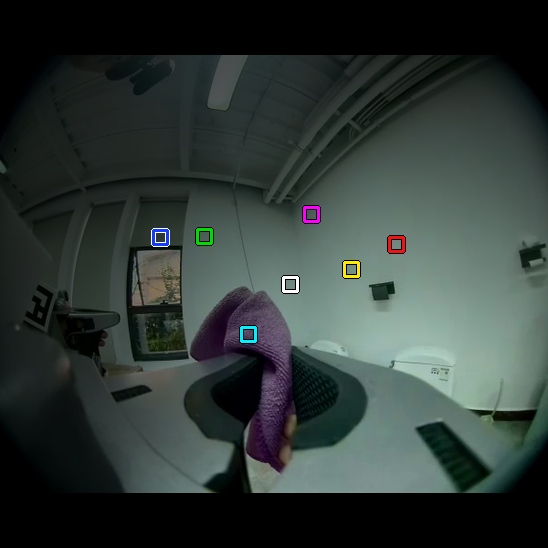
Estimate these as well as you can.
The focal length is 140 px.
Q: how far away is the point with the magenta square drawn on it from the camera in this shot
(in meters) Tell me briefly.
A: Estimated at 1.82 metres.
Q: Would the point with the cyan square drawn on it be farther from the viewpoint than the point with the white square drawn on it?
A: no
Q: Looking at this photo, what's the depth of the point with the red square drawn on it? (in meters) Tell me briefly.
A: Around 0.89 metres.
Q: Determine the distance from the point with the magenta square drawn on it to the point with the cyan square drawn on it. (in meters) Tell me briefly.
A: Somewhere around 2.01 metres.
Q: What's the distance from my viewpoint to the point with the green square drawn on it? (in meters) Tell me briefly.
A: It's 1.57 metres away.
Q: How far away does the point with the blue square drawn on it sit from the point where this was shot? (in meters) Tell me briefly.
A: The depth is 1.49 metres.
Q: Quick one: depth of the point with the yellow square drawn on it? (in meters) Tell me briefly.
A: Maybe 1.30 metres.
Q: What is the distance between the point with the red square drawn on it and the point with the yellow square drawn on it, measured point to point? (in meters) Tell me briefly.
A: ~0.50 metres
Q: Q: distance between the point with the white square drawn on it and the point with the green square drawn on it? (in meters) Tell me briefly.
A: Close to 1.30 metres.
